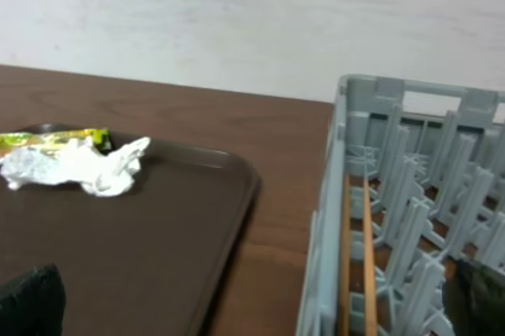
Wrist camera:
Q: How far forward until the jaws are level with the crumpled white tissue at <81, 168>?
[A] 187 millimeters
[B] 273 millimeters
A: [B] 273 millimeters
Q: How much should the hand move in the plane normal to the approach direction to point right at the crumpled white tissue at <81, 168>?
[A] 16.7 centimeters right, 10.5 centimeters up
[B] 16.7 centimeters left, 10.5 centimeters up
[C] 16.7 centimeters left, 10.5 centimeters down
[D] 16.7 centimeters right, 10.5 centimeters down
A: [C] 16.7 centimeters left, 10.5 centimeters down
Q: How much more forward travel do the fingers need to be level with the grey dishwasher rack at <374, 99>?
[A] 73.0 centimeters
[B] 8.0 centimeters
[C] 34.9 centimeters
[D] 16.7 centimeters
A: [C] 34.9 centimeters
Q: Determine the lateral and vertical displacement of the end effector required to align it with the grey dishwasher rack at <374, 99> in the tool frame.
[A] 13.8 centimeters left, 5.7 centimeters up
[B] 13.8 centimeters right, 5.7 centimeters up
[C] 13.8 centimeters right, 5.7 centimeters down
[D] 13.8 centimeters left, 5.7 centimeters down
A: [C] 13.8 centimeters right, 5.7 centimeters down
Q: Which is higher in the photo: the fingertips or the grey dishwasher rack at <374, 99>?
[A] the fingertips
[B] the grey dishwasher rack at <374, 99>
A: [B] the grey dishwasher rack at <374, 99>
